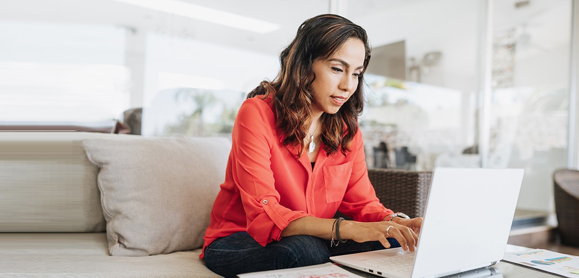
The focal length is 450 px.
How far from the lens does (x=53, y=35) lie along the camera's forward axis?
2.26m

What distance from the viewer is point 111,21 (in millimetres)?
2370

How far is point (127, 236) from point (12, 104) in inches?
44.1

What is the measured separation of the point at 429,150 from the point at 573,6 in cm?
221

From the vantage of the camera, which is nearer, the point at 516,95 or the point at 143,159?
the point at 143,159

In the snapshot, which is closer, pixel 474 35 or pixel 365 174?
pixel 365 174

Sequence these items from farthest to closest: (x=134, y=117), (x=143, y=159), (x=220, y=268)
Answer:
(x=134, y=117), (x=143, y=159), (x=220, y=268)

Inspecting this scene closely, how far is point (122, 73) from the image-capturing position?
7.85 ft

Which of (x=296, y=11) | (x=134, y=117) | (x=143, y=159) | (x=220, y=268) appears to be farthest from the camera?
(x=296, y=11)

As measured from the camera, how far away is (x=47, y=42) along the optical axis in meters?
2.25

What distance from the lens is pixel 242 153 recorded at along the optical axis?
1.36 metres

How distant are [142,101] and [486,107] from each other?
2.77m

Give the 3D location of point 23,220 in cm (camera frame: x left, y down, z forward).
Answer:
(95, 29, 163)

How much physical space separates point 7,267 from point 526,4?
4.34 metres

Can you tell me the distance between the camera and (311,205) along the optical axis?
150 cm

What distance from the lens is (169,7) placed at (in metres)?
2.51

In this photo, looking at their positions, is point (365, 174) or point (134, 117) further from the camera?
point (134, 117)

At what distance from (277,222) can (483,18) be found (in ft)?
10.7

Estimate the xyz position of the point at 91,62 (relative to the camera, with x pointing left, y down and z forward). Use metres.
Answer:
(1.01, -0.39, 2.32)

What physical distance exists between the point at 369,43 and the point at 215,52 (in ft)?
4.13

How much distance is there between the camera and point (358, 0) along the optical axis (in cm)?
325

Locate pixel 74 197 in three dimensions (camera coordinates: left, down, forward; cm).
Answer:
(78, 21, 165)

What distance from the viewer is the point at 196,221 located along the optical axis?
5.40ft
